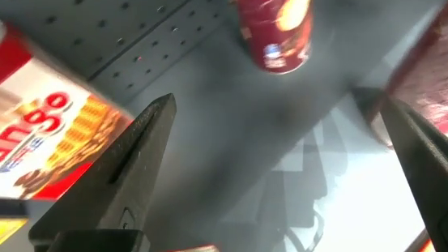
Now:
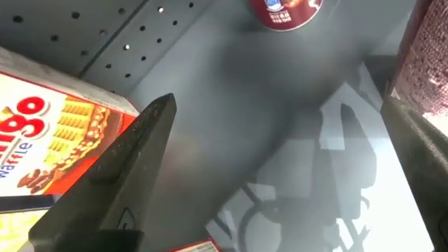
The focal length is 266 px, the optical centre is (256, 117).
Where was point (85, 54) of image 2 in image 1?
[99, 61]
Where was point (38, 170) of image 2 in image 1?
[38, 170]
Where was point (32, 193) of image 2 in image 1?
[24, 194]
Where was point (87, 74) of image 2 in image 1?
[95, 80]
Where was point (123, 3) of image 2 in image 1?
[144, 19]
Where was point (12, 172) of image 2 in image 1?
[13, 170]
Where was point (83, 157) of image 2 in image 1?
[82, 161]
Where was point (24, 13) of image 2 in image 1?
[59, 15]
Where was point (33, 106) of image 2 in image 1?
[58, 101]
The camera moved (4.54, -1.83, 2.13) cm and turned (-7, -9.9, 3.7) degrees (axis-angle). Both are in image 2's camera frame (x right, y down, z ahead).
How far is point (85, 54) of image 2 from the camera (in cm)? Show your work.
Match in image 1: (99, 61)
Lens distortion: small
Without the rotation = (99, 61) rotated by (7, 9.9, -3.7) degrees = (148, 41)
Shift in x = 148 − 85 = 63 px
Pixels from centre = 148 − 256 = -108 px
Depth = (focal length × move right − pixels from centre × move ahead) ÷ shift = (266 × 4.54 − (-108) × 2.13) ÷ 63 = (1207.64 − (-230.04)) ÷ 63 = 1437.68 ÷ 63 = 22.8 cm
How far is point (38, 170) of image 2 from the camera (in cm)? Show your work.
Match in image 1: (38, 170)
Lens distortion: small
Without the rotation = (38, 170) rotated by (7, 9.9, -3.7) degrees = (111, 144)
Shift in x = 111 − 38 = 73 px
Pixels from centre = 111 − 256 = -145 px
Depth = (focal length × move right − pixels from centre × move ahead) ÷ shift = (266 × 4.54 − (-145) × 2.13) ÷ 73 = (1207.64 − (-308.85)) ÷ 73 = 1516.49 ÷ 73 = 20.8 cm
